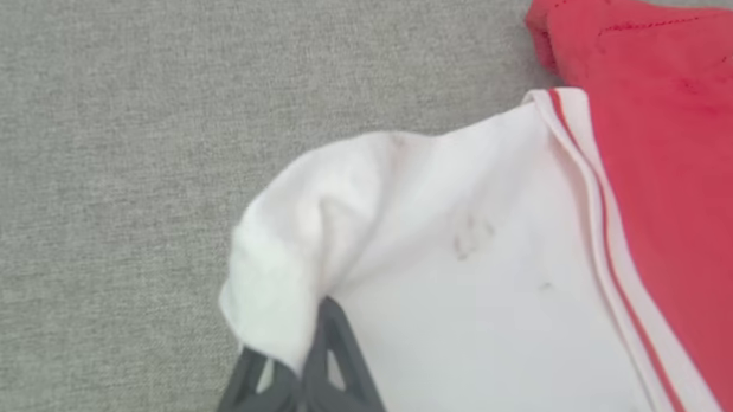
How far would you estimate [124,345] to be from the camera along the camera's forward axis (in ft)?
0.505

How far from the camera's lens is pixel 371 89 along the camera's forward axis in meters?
0.208

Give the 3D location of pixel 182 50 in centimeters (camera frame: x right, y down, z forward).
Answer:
(-6.7, -5.6, 21.1)

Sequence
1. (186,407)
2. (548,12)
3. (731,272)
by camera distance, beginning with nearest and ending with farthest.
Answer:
(186,407)
(731,272)
(548,12)

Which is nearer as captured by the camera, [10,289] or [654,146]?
[10,289]

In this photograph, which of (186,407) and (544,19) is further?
(544,19)

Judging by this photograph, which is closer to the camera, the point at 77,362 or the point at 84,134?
the point at 77,362

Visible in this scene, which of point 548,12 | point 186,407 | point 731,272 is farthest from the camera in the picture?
point 548,12

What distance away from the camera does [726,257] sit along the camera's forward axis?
186 millimetres

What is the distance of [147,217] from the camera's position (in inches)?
6.88

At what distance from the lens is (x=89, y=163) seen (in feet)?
0.600

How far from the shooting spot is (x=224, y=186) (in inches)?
7.20

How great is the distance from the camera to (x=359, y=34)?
0.222 m

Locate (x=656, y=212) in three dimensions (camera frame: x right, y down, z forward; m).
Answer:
(0.093, 0.002, 0.194)

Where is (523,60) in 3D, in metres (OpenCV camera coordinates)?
(0.056, -0.052, 0.220)

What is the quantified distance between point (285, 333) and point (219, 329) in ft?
0.260

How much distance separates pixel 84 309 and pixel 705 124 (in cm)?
20.4

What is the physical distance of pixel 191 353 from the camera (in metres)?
0.155

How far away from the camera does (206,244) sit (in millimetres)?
172

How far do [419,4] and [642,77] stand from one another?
8.4 cm

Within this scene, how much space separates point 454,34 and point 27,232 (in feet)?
0.532

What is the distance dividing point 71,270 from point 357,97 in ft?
0.357
